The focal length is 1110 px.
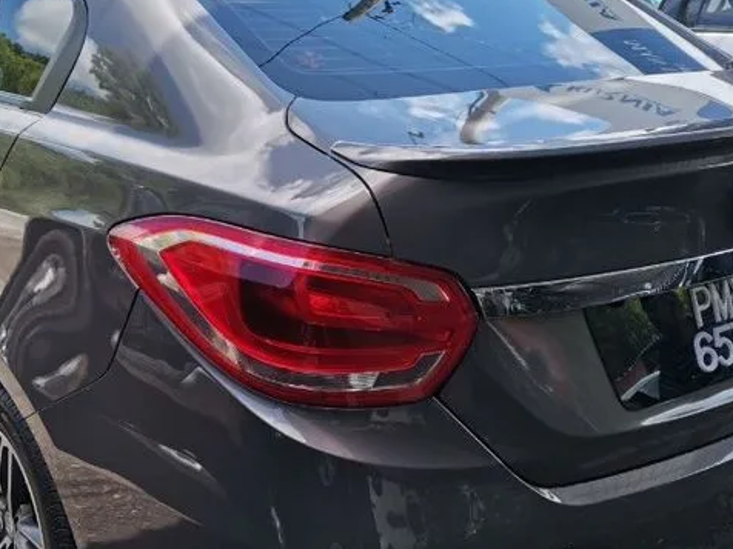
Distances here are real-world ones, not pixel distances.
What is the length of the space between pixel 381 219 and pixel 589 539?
609mm

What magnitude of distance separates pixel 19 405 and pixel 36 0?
922mm

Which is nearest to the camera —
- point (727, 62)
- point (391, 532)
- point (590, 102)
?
point (391, 532)

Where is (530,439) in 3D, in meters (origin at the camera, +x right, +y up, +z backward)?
(0.25, -0.25, -1.72)

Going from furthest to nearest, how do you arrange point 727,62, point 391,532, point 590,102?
point 727,62 → point 590,102 → point 391,532

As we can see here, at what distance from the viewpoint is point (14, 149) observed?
2252mm

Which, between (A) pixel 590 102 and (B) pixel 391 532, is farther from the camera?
(A) pixel 590 102

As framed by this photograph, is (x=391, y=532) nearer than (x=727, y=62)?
Yes

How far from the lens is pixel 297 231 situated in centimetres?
166

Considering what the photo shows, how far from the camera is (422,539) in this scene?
1.65 meters

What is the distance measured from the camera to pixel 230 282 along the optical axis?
5.55ft

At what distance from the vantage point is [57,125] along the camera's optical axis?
86.3 inches

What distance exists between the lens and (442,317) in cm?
167

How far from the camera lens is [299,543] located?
1638mm

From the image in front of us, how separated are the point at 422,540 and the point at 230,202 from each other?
0.60 meters

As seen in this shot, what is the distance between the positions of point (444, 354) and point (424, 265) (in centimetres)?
14

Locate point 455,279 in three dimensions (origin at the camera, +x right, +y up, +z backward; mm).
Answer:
(130, -7, -1674)

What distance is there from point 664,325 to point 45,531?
1254 mm

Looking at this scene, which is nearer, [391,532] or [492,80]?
[391,532]

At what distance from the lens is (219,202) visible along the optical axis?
5.76 ft

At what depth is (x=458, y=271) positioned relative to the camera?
5.49 feet

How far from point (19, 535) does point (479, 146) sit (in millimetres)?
1381

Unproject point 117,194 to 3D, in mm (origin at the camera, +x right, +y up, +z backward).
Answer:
(-439, 142, -1934)
